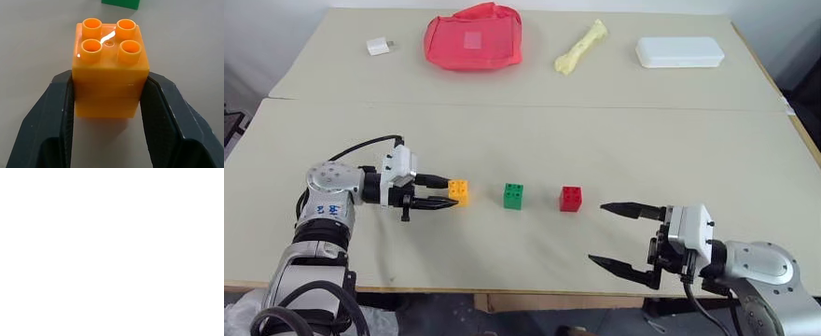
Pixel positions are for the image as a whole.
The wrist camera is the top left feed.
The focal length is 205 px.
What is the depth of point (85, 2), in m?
0.187
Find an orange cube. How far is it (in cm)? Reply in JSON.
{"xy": [109, 66], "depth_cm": 8.5}
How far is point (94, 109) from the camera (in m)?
0.097
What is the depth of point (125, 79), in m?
0.089
